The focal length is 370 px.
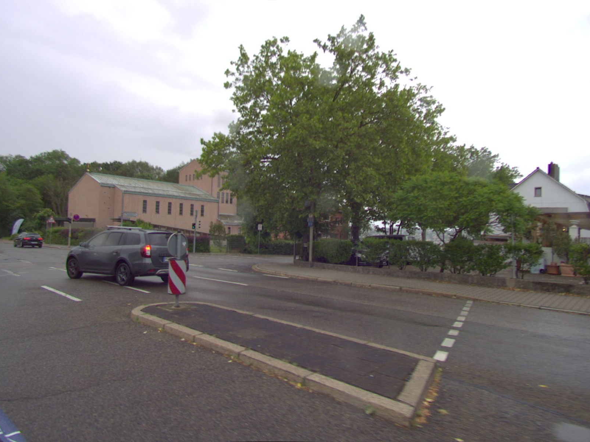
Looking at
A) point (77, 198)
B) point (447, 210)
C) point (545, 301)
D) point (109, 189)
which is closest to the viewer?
point (545, 301)

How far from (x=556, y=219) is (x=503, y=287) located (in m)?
7.08

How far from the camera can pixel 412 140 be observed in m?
18.2

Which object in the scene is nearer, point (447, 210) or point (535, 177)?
point (447, 210)

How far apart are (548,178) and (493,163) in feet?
76.0

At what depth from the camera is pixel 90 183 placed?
63.4 metres

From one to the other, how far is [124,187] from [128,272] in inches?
2373

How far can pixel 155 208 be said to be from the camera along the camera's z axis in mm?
65775

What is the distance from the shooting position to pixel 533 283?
36.8 feet

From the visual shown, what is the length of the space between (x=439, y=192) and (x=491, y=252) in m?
2.44

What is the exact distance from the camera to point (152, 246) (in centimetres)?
949

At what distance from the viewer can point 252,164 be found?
17548 mm

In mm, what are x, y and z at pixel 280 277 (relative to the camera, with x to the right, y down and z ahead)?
(-573, 2098, 14054)

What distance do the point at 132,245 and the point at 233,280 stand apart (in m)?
3.76

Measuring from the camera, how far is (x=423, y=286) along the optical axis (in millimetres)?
11492

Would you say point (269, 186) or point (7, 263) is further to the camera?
point (269, 186)

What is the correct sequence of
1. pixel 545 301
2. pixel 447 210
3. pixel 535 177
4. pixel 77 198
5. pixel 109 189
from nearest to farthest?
pixel 545 301 < pixel 447 210 < pixel 535 177 < pixel 109 189 < pixel 77 198

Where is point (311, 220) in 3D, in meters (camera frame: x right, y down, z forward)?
(0.76, -0.04, 17.72)

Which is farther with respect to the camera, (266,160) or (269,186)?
(269,186)

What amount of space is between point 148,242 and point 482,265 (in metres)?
10.3

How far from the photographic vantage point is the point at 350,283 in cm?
1278

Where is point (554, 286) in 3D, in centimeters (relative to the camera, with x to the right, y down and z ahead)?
(731, 180, 1085)

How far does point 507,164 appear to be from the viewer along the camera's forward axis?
68.1 metres
